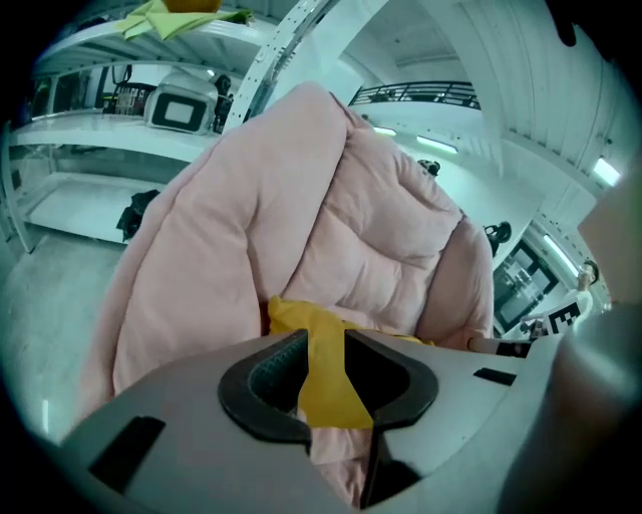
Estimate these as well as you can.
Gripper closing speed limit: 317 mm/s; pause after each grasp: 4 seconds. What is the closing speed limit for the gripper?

The gripper's closing speed limit is 317 mm/s.

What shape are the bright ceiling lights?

The ceiling lights are long, narrow strips.

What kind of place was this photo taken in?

It was taken in a large indoor space with white walls and metal shelving, like a workshop or warehouse.

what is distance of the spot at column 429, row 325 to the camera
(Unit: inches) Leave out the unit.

13.0

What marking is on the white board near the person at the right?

A black-and-white square marker pattern

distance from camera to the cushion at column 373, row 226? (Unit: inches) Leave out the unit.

11.1

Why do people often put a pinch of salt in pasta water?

Salt seasons the pasta as it cooks, giving it more flavor.

